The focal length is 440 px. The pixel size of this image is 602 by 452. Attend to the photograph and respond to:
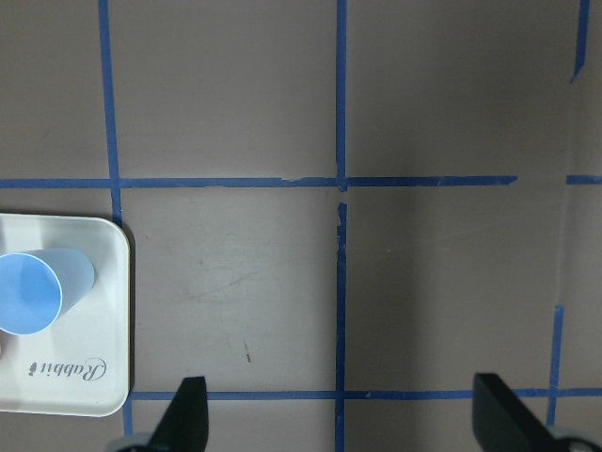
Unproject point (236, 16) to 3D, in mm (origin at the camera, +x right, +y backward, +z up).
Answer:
(-67, -438, 212)

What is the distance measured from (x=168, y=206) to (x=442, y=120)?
30.1 cm

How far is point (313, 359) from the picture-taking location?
0.486 m

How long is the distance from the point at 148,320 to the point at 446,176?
0.358 metres

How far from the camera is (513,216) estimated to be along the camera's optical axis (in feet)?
1.523

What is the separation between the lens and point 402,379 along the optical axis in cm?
48.9

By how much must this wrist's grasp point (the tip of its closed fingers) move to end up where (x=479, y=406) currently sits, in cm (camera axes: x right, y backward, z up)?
(4.4, 1.9, 0.0)

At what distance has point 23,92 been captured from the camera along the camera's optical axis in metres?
0.449

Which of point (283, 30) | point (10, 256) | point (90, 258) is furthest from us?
point (90, 258)

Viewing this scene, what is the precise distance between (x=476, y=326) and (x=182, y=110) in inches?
15.41

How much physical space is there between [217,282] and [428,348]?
0.244 m

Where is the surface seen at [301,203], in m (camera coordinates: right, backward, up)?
(-0.002, -0.463, 0.025)

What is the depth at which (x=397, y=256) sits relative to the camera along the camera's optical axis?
0.470 m

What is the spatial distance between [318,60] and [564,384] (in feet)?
1.467

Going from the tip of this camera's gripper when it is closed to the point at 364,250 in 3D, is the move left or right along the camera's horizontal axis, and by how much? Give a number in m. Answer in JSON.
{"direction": "right", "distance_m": 0.053}

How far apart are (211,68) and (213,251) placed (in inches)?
7.49

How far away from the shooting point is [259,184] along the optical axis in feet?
1.511

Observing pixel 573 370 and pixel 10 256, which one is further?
pixel 573 370

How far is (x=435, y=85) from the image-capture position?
446mm

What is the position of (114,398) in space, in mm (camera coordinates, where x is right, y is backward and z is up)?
(-213, -491, -193)

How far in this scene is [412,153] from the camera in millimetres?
456

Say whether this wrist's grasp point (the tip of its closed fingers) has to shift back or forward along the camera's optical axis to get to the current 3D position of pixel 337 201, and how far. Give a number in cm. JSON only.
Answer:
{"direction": "forward", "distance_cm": 30.2}

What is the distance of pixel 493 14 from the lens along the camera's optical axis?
437 millimetres

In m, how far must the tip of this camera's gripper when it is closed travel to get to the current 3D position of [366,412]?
0.372

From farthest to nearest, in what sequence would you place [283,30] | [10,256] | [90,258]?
1. [90,258]
2. [283,30]
3. [10,256]

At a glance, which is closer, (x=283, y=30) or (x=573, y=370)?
(x=283, y=30)

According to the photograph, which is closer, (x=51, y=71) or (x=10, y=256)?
(x=10, y=256)
